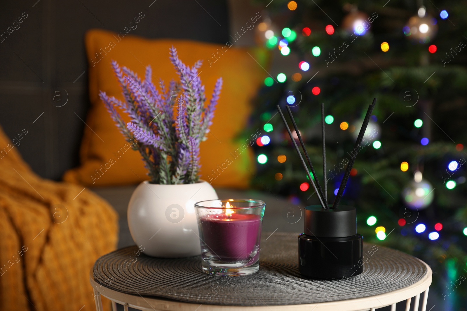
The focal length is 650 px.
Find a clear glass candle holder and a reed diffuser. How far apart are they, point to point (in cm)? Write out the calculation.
Clear glass candle holder: pixel (230, 235), depth ≈ 71.9 cm
Reed diffuser: pixel (329, 220), depth ≈ 70.5 cm
Difference across the image ≈ 11.0 cm
Depth difference = 71.9 - 70.5 = 1.4 cm
Straight-line distance = √(difference across the image² + depth difference²) = √(11.0² + 1.4²) = 11.1 cm
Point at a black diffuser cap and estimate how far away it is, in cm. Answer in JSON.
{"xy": [330, 221], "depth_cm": 70.5}
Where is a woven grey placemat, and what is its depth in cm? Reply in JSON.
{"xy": [259, 283], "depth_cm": 70.3}
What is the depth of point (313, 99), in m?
1.558
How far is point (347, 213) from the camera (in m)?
0.709
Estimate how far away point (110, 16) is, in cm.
166.1
